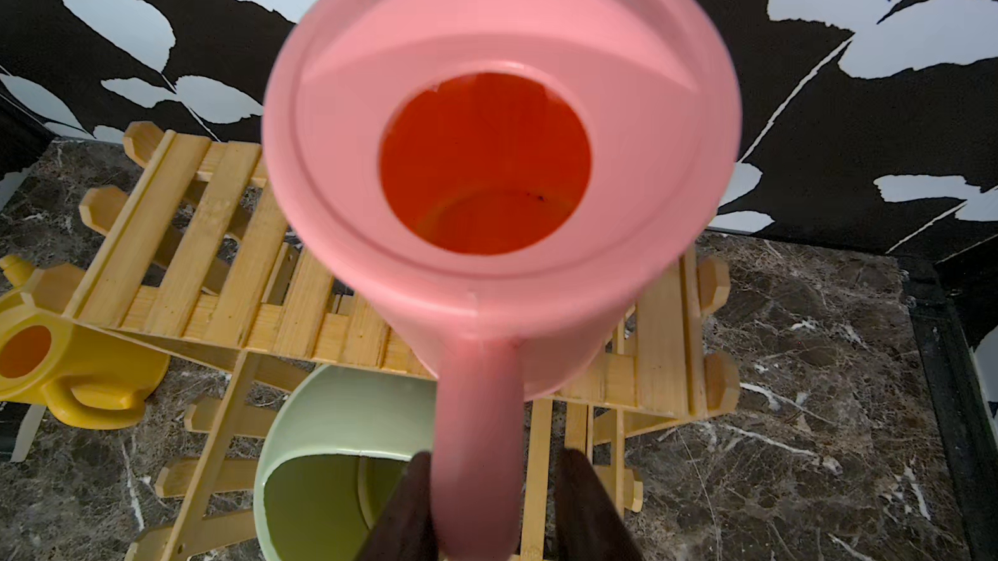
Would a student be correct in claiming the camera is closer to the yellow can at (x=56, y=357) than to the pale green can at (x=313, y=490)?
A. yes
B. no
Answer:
B
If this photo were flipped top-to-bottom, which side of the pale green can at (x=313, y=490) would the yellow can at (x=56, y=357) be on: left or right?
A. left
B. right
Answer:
A
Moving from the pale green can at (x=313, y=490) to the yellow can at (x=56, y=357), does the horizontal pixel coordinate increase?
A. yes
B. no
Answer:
B
